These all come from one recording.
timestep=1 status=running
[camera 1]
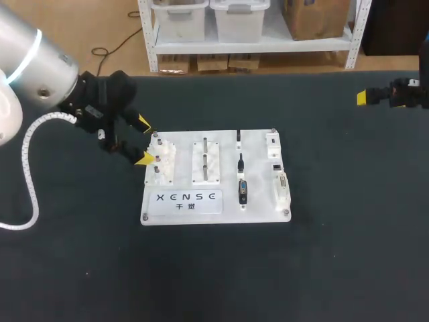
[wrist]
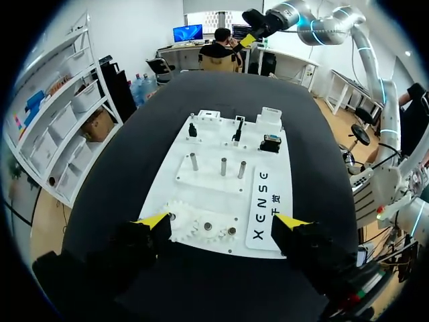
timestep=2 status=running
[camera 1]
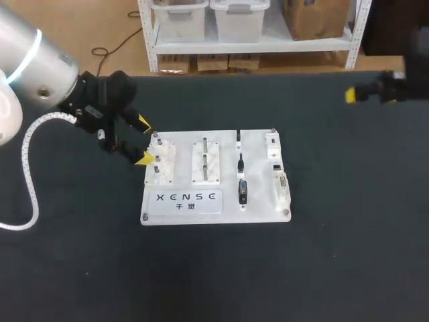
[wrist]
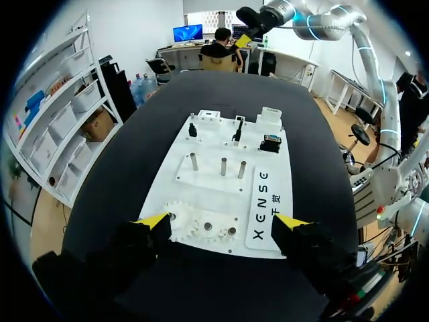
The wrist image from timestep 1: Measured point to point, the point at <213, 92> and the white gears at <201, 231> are 46.0 cm apart.
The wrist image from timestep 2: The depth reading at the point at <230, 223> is 19.8 cm.
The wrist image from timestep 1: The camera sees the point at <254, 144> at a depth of 30.2 cm.
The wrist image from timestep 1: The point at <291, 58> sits 178.8 cm from the camera.
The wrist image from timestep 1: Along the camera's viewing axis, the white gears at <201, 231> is 18.7 cm out.
